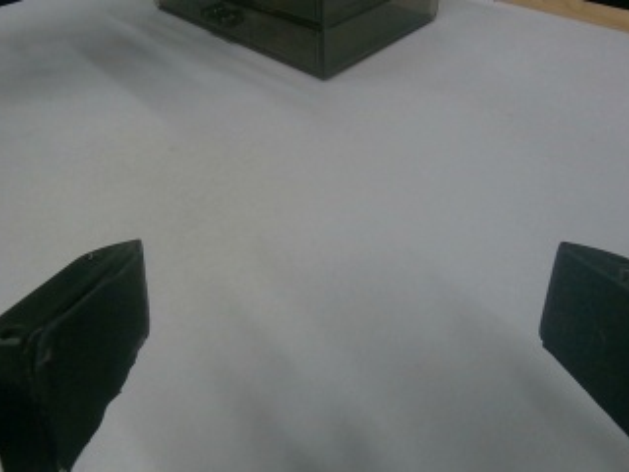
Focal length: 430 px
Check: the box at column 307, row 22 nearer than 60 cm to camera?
Yep.
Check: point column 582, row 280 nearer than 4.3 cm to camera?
Nope.
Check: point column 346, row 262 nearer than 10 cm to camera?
Nope.
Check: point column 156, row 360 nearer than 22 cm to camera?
Yep.
